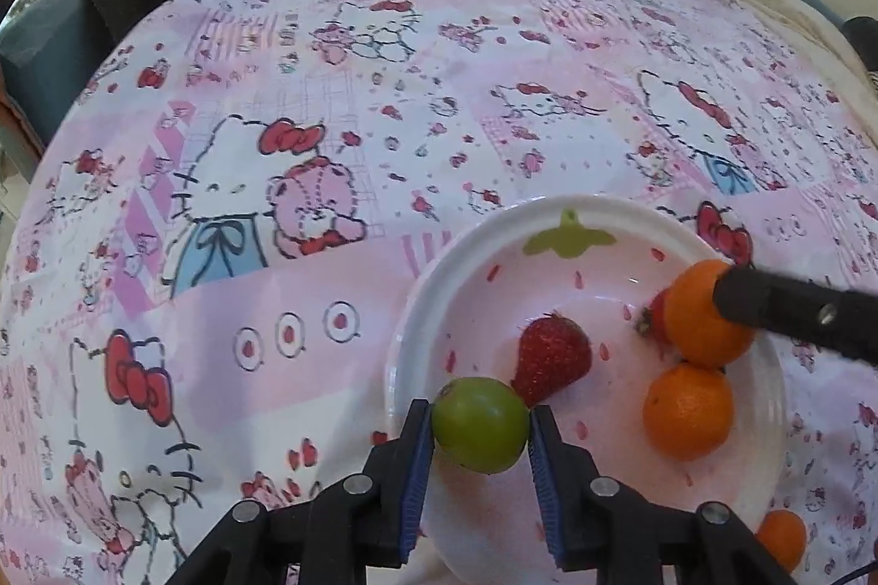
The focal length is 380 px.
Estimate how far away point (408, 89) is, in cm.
21.0
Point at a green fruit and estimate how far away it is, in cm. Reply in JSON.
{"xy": [481, 422], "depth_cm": 10.5}
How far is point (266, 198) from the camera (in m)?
0.151
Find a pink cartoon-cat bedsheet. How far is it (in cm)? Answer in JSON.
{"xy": [243, 198], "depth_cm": 15.1}
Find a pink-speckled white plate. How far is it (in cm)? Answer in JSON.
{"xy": [464, 317], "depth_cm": 15.9}
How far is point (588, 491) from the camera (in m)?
0.075
